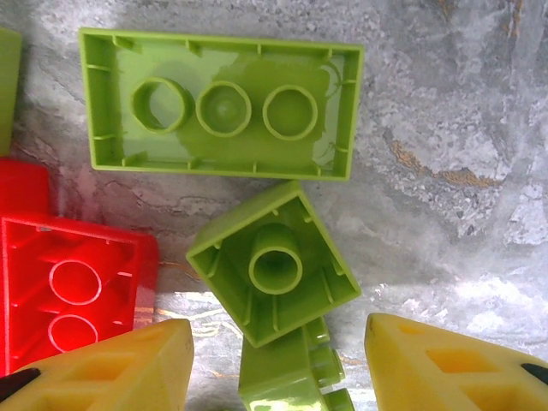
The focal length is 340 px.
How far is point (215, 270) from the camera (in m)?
0.084
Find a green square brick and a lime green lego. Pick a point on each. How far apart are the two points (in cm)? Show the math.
Green square brick: pixel (284, 372), depth ≈ 8.2 cm
Lime green lego: pixel (181, 103), depth ≈ 7.9 cm
Offset across the image ≈ 7.0 cm
Depth offset = 8.2 - 7.9 = 0.3 cm
Distance = √(offset across the image² + depth offset²) = √(7.0² + 0.3²) = 7.0 cm
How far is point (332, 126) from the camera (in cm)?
8.6
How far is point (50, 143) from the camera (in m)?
0.093
